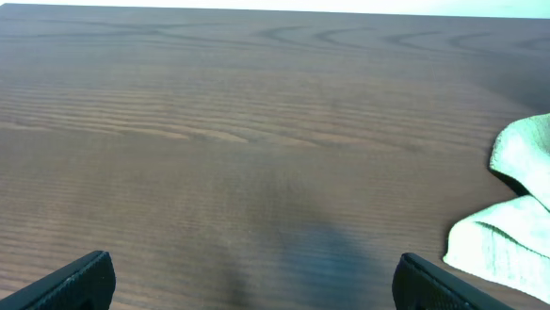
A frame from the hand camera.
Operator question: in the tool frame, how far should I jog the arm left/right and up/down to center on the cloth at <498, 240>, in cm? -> right 19.6 centimeters / down 9.1 centimeters
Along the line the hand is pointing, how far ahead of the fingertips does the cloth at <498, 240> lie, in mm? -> ~117 millimeters
